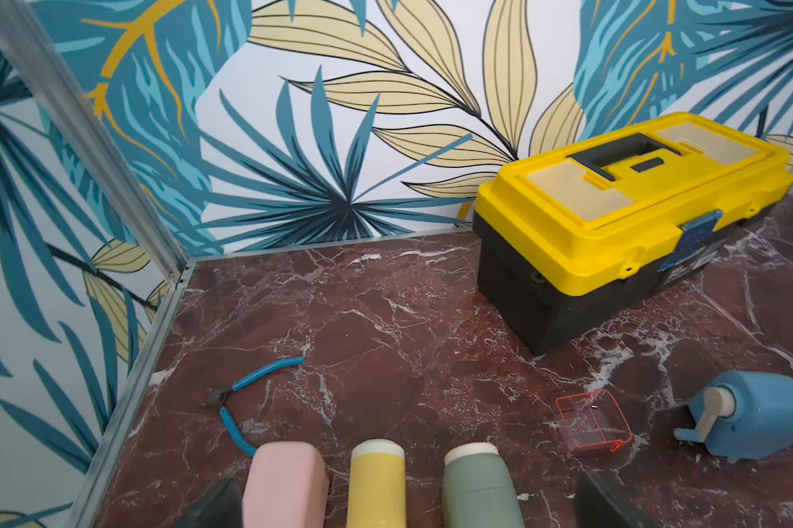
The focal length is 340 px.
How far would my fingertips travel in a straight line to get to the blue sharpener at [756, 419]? approximately 38.4 centimetres
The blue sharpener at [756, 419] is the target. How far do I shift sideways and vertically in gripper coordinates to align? right 31.5 centimetres, down 14.6 centimetres
